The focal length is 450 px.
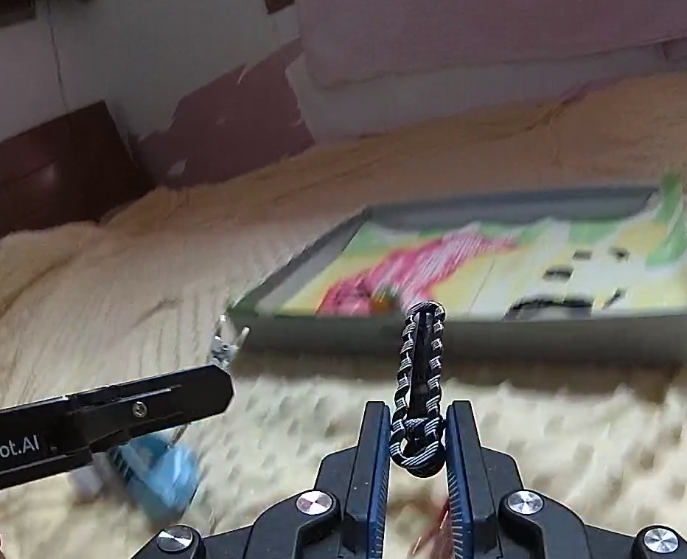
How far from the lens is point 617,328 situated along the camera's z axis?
19.7cm

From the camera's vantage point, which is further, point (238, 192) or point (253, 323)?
point (238, 192)

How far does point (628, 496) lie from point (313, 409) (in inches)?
7.18

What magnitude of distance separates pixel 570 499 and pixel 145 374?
0.369 metres

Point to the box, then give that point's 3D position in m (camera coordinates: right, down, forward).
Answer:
(555,341), at (0.111, 0.033, 0.219)

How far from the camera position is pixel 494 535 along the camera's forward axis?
0.068m

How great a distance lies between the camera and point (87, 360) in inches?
18.90

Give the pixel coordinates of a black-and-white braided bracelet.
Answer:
(420,371)

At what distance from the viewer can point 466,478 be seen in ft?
0.267

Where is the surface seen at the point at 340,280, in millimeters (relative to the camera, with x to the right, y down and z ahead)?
(-3, 1, 446)

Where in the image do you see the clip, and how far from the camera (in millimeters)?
[225, 345], 388 millimeters

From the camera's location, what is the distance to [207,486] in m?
0.235

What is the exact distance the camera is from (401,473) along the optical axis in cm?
19.1

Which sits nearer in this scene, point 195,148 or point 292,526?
point 292,526

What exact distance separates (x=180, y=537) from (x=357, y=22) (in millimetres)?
1302

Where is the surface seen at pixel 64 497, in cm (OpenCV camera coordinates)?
(-20.4, 14.7, 24.8)

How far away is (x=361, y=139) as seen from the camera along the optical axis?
1.255 metres

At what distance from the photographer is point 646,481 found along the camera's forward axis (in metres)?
0.135

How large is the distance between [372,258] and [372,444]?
375mm

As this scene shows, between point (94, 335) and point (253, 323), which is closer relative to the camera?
point (253, 323)
